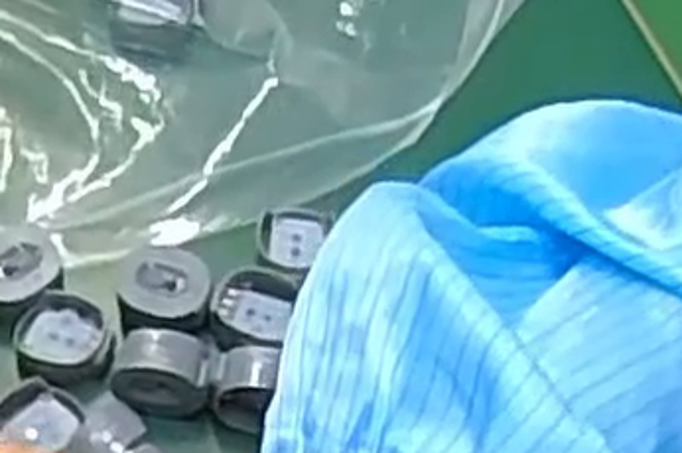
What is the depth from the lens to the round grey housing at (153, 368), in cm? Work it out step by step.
Edges: (109, 373), (207, 373)
True span across the line of sight ≈ 2.8 cm
Apparent span = 207 − 109 = 98 px
Focal length ≈ 1390 px
Distance from the camera = focal length × true span ÷ apparent span = 1390 × 2.8 ÷ 98 = 39.7 cm
